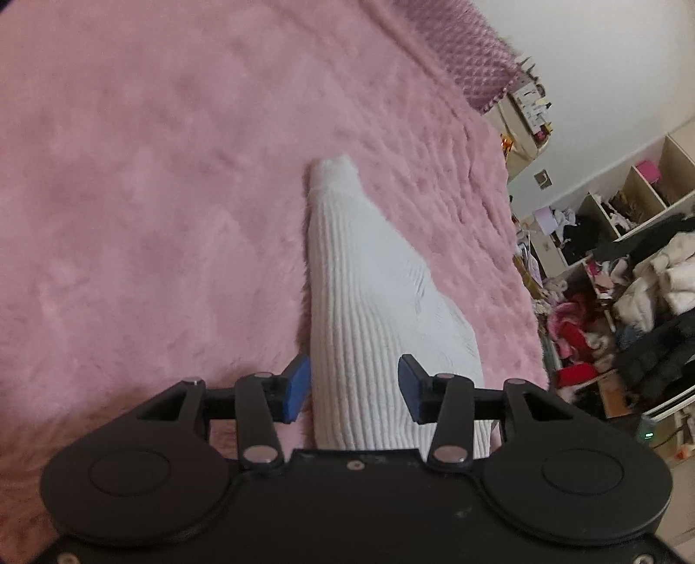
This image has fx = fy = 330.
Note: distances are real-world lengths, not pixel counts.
Judging from the image, how far is the spot at (x=279, y=86) from the spot at (x=566, y=73)? Around 180.8cm
Which is more close to camera, the spot at (x=328, y=355) or the spot at (x=313, y=254)? The spot at (x=328, y=355)
Tell me how far into the scene the spot at (x=566, y=73) sits, measured from the camera. Around 125.0cm
Which one's nearer, the spot at (x=449, y=313) or the spot at (x=371, y=138)? The spot at (x=449, y=313)
What depth would a depth sensor at the camera report for the spot at (x=279, y=86)? Around 34.6cm
